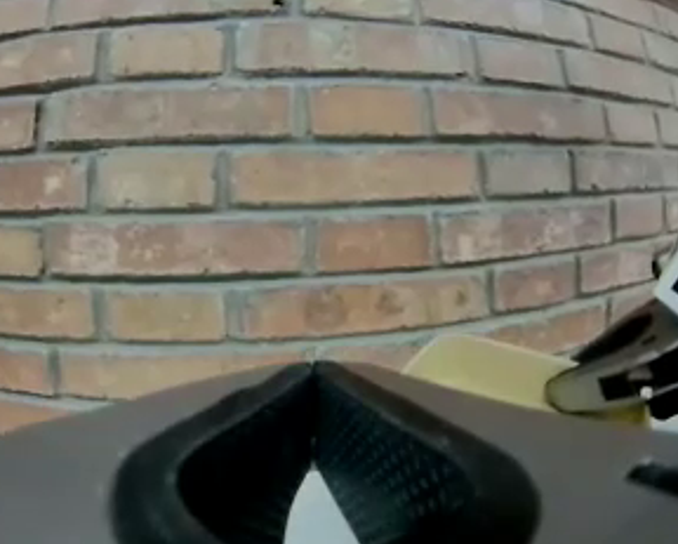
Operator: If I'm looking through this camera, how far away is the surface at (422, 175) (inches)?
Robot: approx. 12.2 inches
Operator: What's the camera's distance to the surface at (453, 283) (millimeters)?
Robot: approx. 333 millimeters
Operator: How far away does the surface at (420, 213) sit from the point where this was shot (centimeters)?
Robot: approx. 31.6 centimeters
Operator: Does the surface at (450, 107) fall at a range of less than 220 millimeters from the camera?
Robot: no
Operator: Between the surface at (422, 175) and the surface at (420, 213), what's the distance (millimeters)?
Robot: approx. 34 millimeters
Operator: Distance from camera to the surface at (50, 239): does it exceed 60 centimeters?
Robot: no
